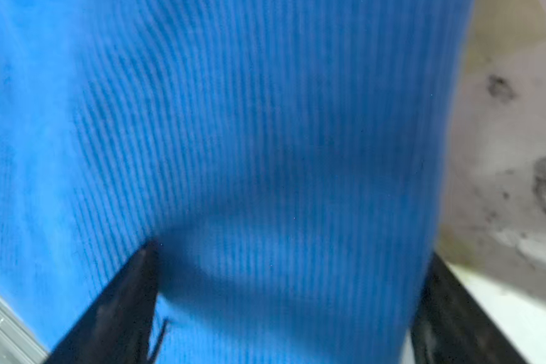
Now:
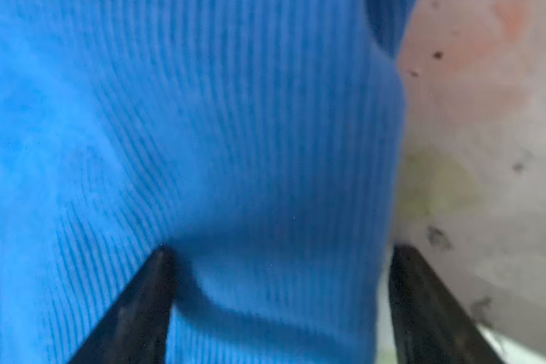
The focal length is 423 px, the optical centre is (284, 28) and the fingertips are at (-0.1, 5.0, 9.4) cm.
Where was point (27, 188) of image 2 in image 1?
[43, 56]
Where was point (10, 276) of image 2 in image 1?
[32, 157]
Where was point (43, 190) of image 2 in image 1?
[59, 53]
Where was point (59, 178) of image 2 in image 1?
[75, 31]
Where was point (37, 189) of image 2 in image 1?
[53, 54]
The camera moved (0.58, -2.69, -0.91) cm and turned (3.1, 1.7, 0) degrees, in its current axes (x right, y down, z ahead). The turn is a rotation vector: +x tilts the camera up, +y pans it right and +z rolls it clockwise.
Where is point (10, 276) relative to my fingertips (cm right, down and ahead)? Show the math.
Match in image 1: (32, 157)
Lens distortion: small, but non-square pixels can throw off triangulation
Estimated depth ≈ 12.0 cm
Right of the camera ≈ -7.8 cm
Down from the camera ≈ 6.6 cm
Offset = (right, down, depth) − fingertips = (-7.8, 6.6, 12.0) − (-0.1, 5.0, 9.4) = (-7.7, 1.6, 2.6) cm
Between the fingers? no
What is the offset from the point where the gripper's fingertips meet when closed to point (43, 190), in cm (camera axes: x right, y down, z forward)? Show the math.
Match in image 1: (59, 53)
Lens distortion: small
With the camera's turn undone = (59, 53) rotated by (-3.1, -1.7, 0) degrees = (42, 77)
Shift in y = 77 − 190 = -113 px
Pixels from centre = 77 − 28 = 49 px
Depth = (focal length × move down − pixels from centre × move ahead) ÷ shift = (423 × (-2.69) − 49 × (-0.91)) ÷ (-113) = (-1137.87 − (-44.59)) ÷ (-113) = -1093.28 ÷ (-113) = 9.7 cm
Right of the camera ≈ -5.5 cm
Down from the camera ≈ 3.5 cm
Offset = (right, down, depth) − fingertips = (-5.5, 3.5, 9.7) − (-0.1, 5.0, 9.4) = (-5.4, -1.5, 0.3) cm
Between the fingers? no
